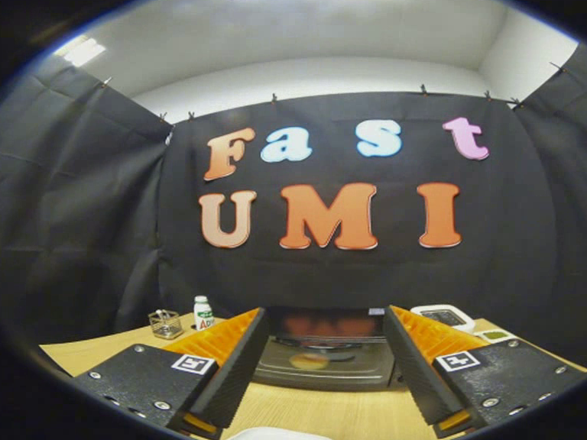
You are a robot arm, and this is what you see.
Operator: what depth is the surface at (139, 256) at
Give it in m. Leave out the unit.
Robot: 0.991
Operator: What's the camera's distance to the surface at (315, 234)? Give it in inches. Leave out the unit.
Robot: 32.8
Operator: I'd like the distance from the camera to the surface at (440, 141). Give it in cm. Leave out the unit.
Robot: 76.6
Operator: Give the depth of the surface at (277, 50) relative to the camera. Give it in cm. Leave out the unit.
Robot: 187.7
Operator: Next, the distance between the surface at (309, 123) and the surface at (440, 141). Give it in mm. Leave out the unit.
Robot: 517
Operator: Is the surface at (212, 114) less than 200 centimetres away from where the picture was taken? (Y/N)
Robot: Y
